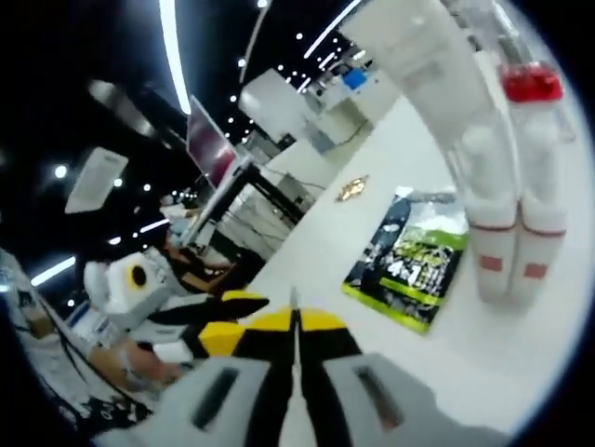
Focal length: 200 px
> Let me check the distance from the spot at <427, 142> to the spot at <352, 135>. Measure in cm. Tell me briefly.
336cm
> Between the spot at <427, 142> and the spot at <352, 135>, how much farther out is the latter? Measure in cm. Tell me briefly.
Depth difference is 293cm.
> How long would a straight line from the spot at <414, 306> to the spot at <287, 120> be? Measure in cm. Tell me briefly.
Straight line: 418cm.
